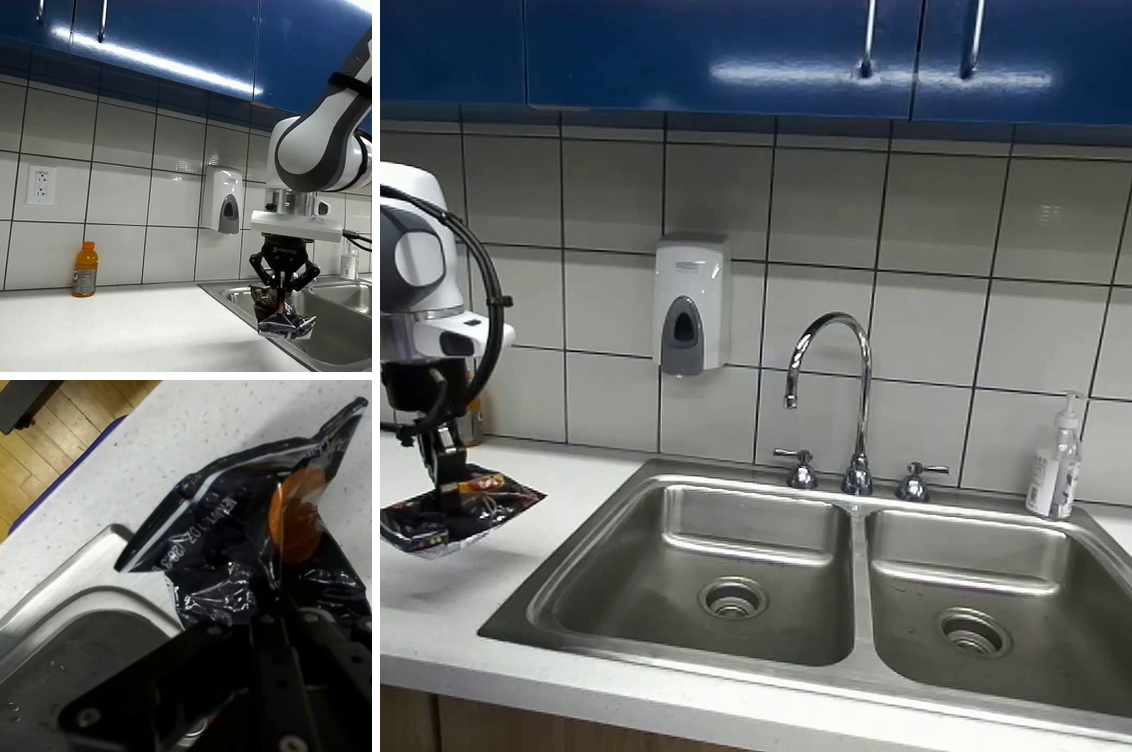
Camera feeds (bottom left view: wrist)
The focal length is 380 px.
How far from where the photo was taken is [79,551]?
0.279m

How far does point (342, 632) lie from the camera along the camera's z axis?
12.5 cm

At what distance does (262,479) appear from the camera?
137 mm

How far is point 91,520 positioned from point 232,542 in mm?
152

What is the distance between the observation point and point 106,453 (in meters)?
0.252

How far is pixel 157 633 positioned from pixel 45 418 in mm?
969

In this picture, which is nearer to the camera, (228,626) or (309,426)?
(228,626)

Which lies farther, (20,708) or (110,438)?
(20,708)

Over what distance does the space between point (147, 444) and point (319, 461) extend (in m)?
0.141

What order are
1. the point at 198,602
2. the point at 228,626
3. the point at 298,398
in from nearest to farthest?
1. the point at 228,626
2. the point at 198,602
3. the point at 298,398

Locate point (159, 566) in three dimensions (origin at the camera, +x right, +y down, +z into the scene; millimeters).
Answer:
(-11, 0, 158)

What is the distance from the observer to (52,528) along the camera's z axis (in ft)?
0.897

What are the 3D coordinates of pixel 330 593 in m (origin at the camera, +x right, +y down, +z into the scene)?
(0.058, 0.011, 0.151)

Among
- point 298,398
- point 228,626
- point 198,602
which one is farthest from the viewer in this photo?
point 298,398

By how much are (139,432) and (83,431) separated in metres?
0.929

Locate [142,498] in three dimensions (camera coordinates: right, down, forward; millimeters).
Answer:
(-30, -47, 265)

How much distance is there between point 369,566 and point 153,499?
171mm

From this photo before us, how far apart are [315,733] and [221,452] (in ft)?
0.691

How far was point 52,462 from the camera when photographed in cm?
112.4

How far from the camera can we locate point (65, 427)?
3.557 feet

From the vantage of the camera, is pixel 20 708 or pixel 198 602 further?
pixel 20 708

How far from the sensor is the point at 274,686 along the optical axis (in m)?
0.088

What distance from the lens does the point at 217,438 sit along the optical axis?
0.815ft
